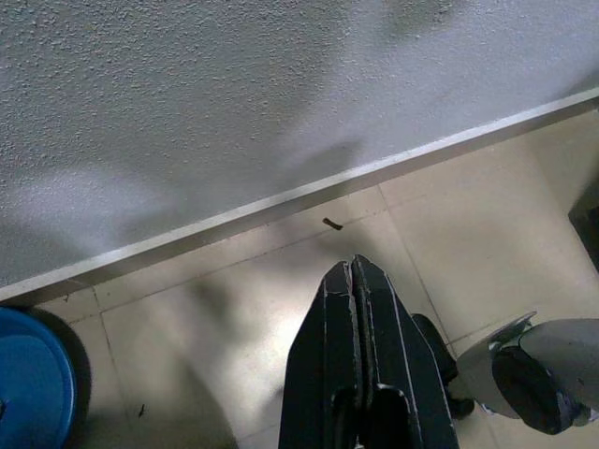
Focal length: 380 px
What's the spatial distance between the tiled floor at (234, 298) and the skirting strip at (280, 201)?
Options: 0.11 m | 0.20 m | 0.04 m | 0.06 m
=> 0.20 m
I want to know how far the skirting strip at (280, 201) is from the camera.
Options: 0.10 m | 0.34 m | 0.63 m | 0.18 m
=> 0.63 m
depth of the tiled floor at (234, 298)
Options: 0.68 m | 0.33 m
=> 0.68 m
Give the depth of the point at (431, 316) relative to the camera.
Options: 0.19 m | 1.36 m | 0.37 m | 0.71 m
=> 0.71 m
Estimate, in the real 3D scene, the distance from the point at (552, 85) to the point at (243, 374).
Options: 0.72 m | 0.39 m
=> 0.72 m
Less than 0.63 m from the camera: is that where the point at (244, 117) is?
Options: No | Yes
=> Yes
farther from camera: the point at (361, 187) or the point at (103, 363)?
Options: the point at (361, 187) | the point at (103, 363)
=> the point at (361, 187)
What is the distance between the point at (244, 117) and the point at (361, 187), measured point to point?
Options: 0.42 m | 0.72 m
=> 0.42 m
